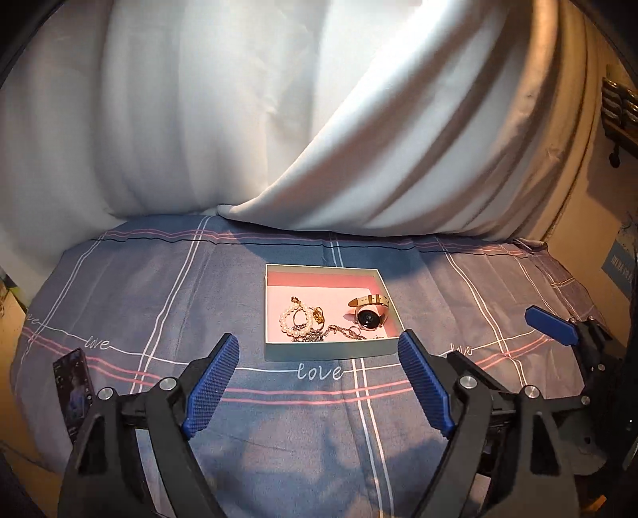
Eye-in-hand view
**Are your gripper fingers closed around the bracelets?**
No, they aren't.

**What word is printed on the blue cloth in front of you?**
love

**farther from camera: the jewelry box at (326, 350) or the point at (396, 101)? Answer in a sentence.**
The jewelry box at (326, 350) sits farther back.

**delta depth the point at (284, 311) vs the point at (429, 381)? Tell me briefly.**
About 30.5 centimetres further away.

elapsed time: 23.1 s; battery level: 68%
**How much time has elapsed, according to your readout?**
23.1 s

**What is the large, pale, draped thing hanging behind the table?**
It is a light-coloured fabric curtain.

**What is the depth value of the point at (495, 300)? Tell me briefly.**
Somewhere near 46.5 centimetres.

**More than 20 centimetres between the camera and the point at (352, 381)? Return a boolean.**
true

